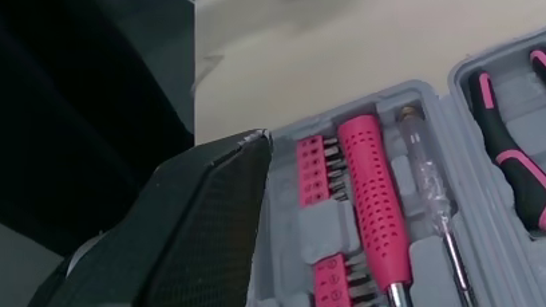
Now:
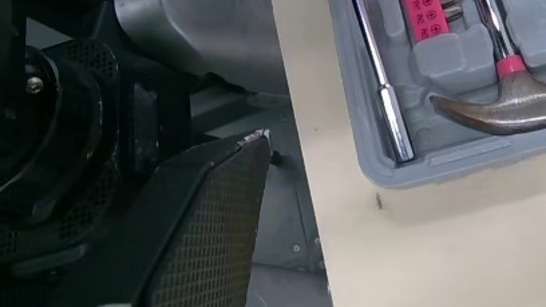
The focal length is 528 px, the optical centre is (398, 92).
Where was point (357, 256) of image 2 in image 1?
out of view
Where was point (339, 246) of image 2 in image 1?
out of view
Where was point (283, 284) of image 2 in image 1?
out of view
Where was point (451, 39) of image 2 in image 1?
out of view
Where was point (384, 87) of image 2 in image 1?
out of view
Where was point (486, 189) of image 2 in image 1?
out of view
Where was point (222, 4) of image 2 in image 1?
hidden
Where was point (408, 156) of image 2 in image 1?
out of view
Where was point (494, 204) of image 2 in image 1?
out of view
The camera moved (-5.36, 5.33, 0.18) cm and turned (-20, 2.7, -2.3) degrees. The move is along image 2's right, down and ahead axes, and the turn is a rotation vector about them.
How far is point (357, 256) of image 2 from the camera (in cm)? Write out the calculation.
Same point in image 1: out of view, so can't triangulate
Estimated depth ≈ 22.7 cm
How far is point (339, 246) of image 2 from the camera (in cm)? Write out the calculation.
Same point in image 1: out of view, so can't triangulate
Estimated depth ≈ 23.0 cm
